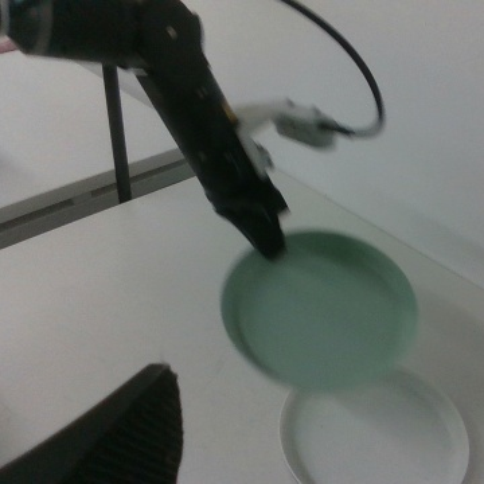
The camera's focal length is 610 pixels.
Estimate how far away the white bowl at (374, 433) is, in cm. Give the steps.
True size ≈ 17.8 cm
Opposite edges: (281, 426), (464, 426)
Apparent size = 464 - 281 = 183 px
Distance = focal length × true size / apparent size = 610 × 17.8 / 183 = 59.3 cm
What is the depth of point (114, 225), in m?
0.851
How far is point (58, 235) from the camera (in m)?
0.822
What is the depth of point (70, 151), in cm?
100.1
